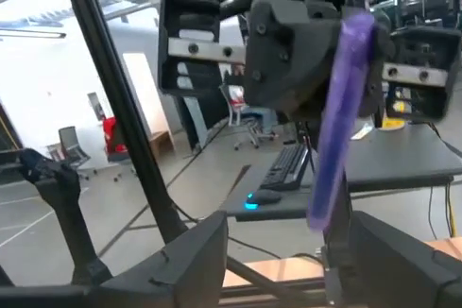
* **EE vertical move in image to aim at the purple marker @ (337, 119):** up
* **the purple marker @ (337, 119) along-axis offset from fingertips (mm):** 22
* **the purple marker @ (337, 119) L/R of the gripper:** right
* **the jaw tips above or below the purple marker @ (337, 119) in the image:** below
